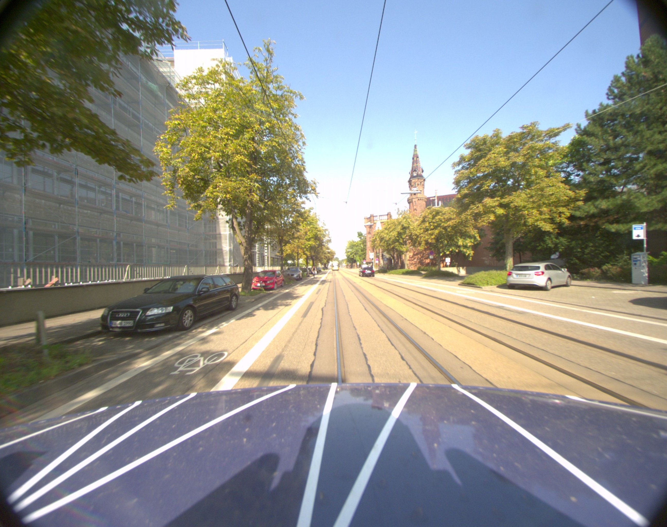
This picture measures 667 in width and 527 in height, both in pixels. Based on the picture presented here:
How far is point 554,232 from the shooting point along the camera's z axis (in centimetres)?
1559

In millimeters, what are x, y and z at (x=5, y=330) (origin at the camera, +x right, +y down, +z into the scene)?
(-8851, 1730, 6299)

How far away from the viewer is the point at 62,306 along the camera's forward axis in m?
7.63

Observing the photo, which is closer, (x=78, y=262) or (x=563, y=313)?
(x=563, y=313)

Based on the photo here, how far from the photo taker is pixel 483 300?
10.0 meters

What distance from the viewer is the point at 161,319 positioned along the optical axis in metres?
5.60

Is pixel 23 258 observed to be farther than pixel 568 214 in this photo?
No

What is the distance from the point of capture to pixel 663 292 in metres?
10.2

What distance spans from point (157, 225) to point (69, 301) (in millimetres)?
16788

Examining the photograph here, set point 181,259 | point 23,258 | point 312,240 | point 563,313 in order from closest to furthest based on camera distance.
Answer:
point 563,313 < point 23,258 < point 181,259 < point 312,240

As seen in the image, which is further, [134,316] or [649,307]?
[649,307]

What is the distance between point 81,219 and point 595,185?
34.8m

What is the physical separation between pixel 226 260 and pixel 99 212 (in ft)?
44.2

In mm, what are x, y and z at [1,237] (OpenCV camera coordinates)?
(-16446, -1420, 11552)

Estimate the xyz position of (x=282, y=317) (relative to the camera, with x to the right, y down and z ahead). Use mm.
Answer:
(-1773, 1739, 8008)

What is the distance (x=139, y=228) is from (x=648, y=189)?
122ft

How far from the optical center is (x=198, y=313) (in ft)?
22.3

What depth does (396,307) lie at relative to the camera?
9019 mm

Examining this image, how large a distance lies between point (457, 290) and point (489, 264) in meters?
36.9

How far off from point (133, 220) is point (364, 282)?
2073 centimetres

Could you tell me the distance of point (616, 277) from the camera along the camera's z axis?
45.2 feet

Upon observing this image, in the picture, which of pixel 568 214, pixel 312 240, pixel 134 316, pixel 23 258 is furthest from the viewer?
pixel 312 240

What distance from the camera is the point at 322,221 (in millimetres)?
45515
